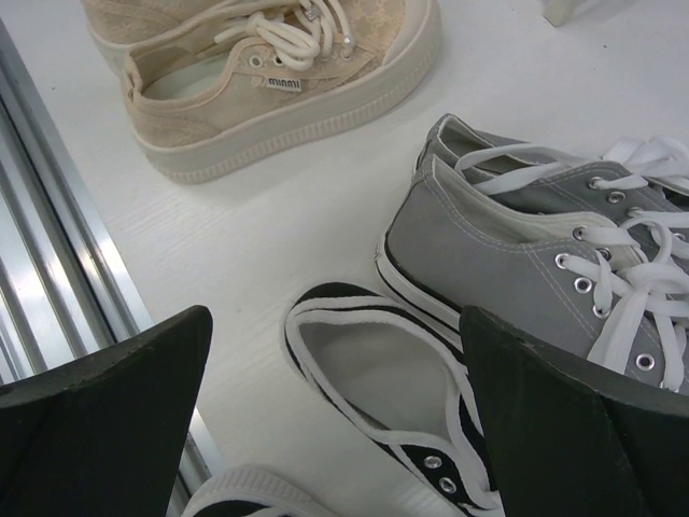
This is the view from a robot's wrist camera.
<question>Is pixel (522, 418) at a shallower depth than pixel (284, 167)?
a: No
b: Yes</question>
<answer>b</answer>
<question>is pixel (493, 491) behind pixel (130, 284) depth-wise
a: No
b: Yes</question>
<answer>a</answer>
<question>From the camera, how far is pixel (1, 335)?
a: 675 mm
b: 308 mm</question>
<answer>b</answer>
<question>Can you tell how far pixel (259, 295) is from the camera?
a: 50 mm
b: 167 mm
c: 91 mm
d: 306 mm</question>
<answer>d</answer>
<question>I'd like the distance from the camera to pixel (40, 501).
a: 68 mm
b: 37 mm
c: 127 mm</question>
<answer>a</answer>
